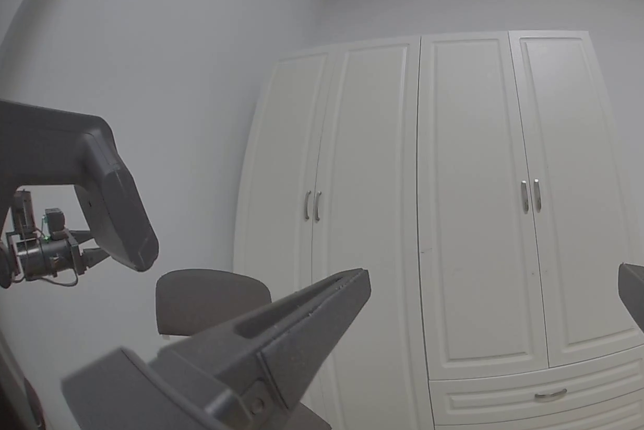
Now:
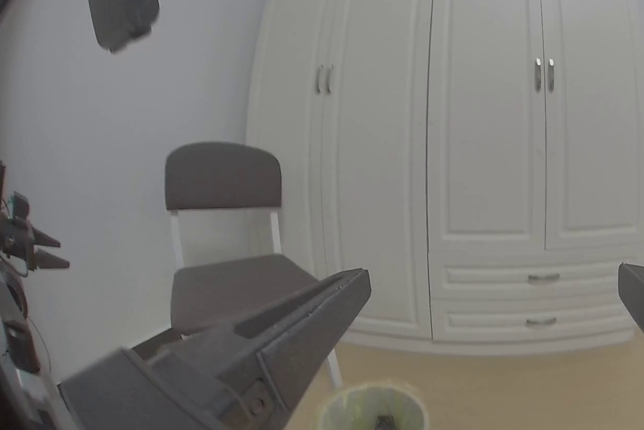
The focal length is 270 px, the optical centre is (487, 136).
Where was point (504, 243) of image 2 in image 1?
[507, 365]
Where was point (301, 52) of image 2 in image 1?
[288, 175]
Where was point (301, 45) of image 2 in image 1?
[288, 168]
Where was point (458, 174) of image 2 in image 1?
[453, 302]
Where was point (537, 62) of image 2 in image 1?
[523, 182]
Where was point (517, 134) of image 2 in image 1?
[509, 257]
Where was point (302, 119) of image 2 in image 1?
[290, 245]
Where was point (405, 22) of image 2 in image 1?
[391, 149]
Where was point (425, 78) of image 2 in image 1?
[414, 206]
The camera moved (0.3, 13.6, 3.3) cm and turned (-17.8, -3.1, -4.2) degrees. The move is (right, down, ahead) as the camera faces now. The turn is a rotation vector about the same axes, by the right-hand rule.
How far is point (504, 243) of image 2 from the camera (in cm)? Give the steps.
Match in image 1: (507, 365)
Lens distortion: too large to triangulate
Estimated depth ≈ 87.8 cm
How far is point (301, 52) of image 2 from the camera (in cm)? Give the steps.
Match in image 1: (288, 175)
Lens distortion: too large to triangulate
Estimated depth ≈ 90.8 cm
